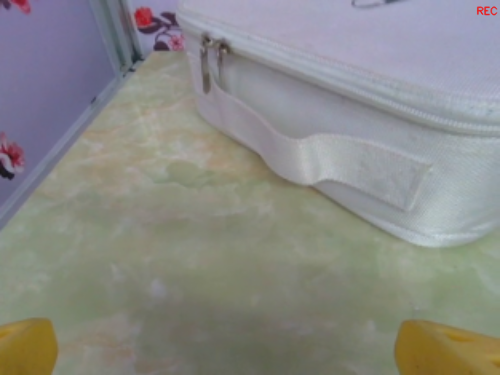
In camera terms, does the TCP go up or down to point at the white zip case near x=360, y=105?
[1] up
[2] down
[1] up
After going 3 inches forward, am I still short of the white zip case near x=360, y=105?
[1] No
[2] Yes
[2] Yes
